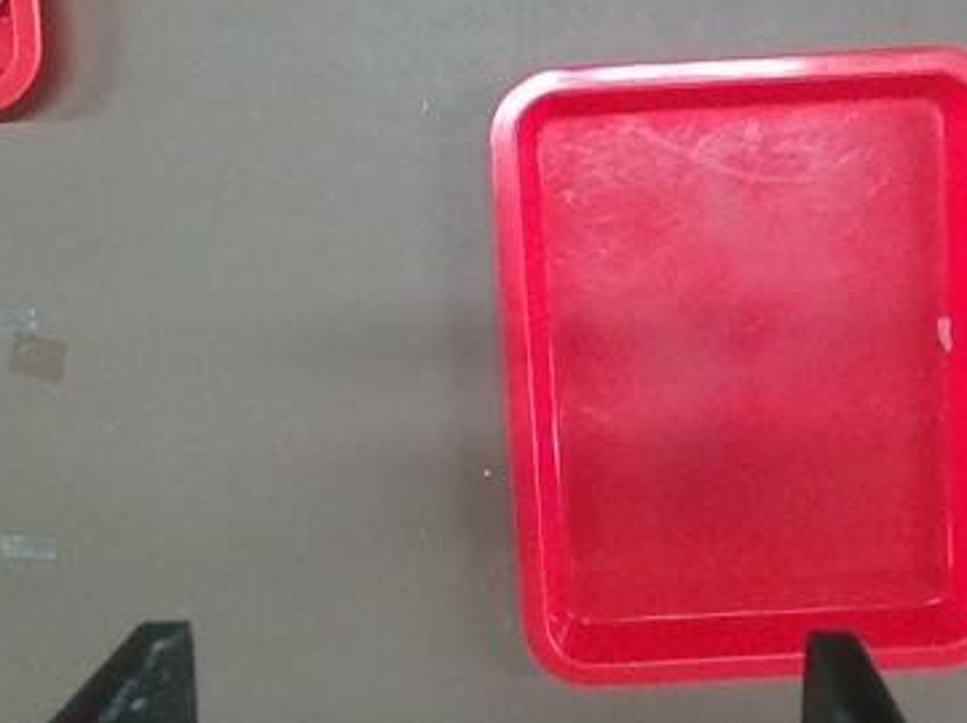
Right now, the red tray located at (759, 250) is 0.420 meters from the gripper tips.
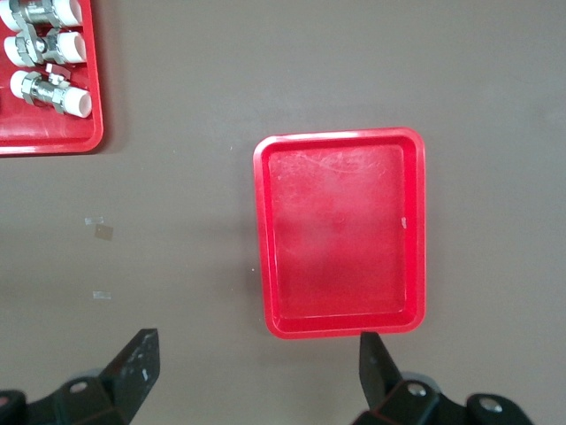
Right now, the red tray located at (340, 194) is 0.420 meters from the gripper tips.
